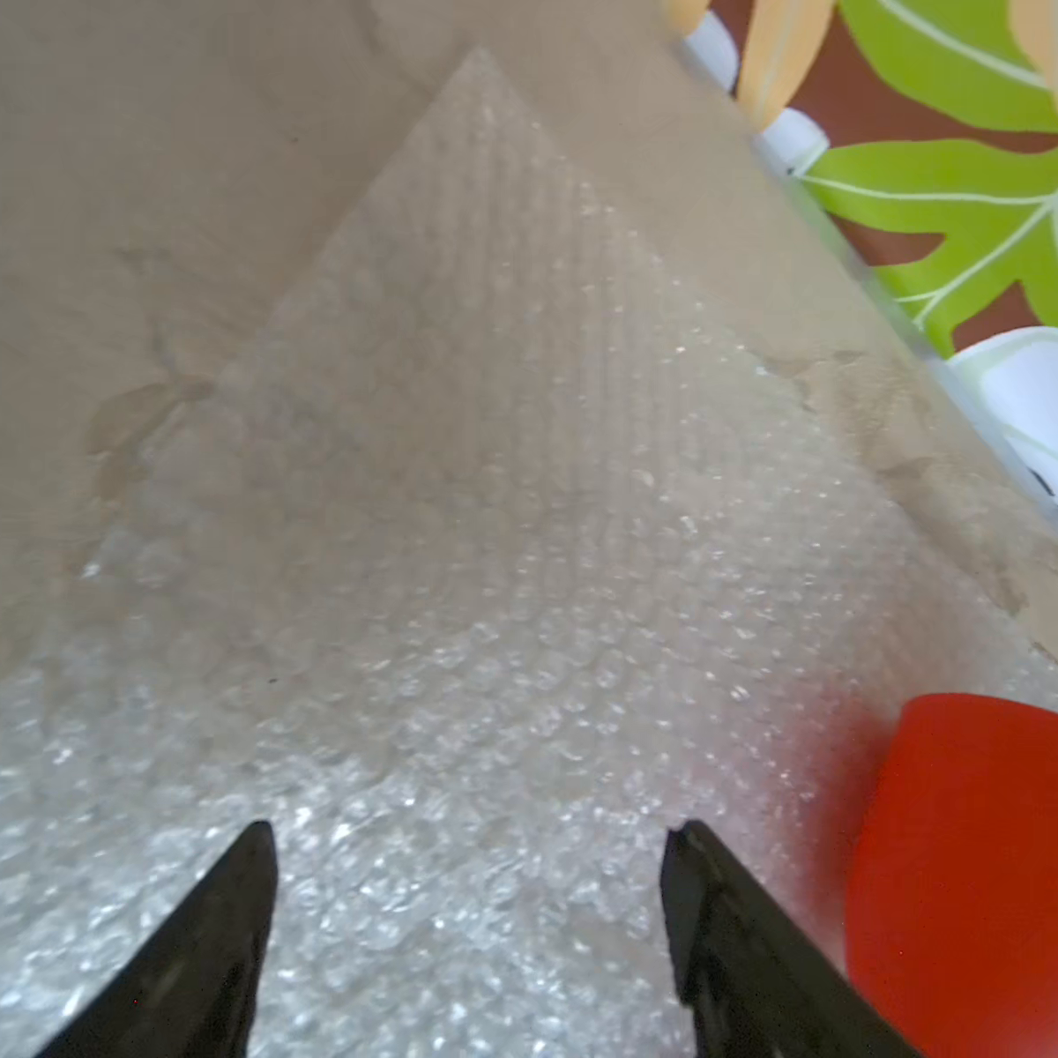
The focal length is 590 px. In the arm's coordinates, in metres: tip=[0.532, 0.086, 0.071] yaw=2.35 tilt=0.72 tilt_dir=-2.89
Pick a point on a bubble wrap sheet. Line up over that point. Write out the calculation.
Bubble wrap sheet: pixel (502, 597)
Going straight down, the gripper lands at: (392, 779)
Gap right in the picture ≈ 0.029 m
Gap up in the picture ≈ 0.040 m
Picture right, in the arm's axes = (cos(yaw), sin(yaw)) = (cos(2.35), sin(2.35)) = (-0.703, 0.711)
Picture up, in the arm's axes = (-sin(yaw), cos(yaw)) = (-0.711, -0.703)
Move = gap right × picture right + gap up × picture up = 0.029 × (-0.703, 0.711) + 0.040 × (-0.711, -0.703) = (-0.049, -0.008) m
Target = tip + move = (0.532, 0.086) + (-0.049, -0.008) = (0.483, 0.078) m
Distance to move = √((-0.049)² + (-0.008)²) = 0.050 m
Lined up before moving (within 0.02 m)? 0.050 ≥ 0.02, so no
